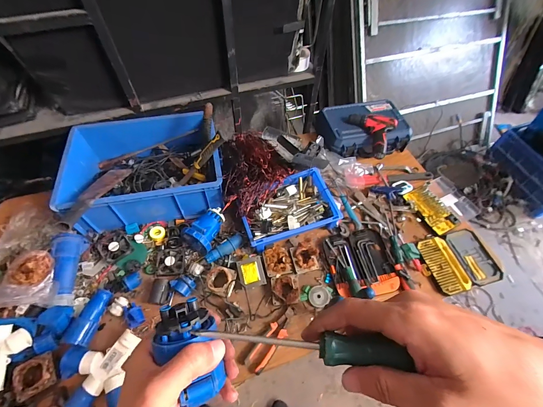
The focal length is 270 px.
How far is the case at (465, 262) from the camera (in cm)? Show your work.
Edge pixels: (428, 270), (489, 250)
Real span ≈ 21.4 cm
Span in pixels = √((489 − 428)² + (270 − 250)²) = 64 px
Distance from the camera = focal length × real span ÷ span in pixels = 270 × 21.4 ÷ 64 = 90.3 cm
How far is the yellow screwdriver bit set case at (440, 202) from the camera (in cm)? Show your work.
Edge pixels: (423, 183), (459, 225)
Real span ≈ 20.7 cm
Span in pixels = √((459 − 423)² + (225 − 183)²) = 55 px
Distance from the camera = focal length × real span ÷ span in pixels = 270 × 20.7 ÷ 55 = 101.6 cm
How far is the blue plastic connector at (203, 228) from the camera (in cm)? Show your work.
Edge pixels: (188, 244), (223, 215)
Real span ≈ 15.0 cm
Span in pixels = √((223 − 188)² + (244 − 215)²) = 45 px
Distance from the camera = focal length × real span ÷ span in pixels = 270 × 15.0 ÷ 45 = 90.0 cm
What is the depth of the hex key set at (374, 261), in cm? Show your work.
Edge pixels: (359, 230), (385, 294)
Real span ≈ 22.4 cm
Span in pixels = √((385 − 359)² + (294 − 230)²) = 69 px
Distance from the camera = focal length × real span ÷ span in pixels = 270 × 22.4 ÷ 69 = 87.7 cm
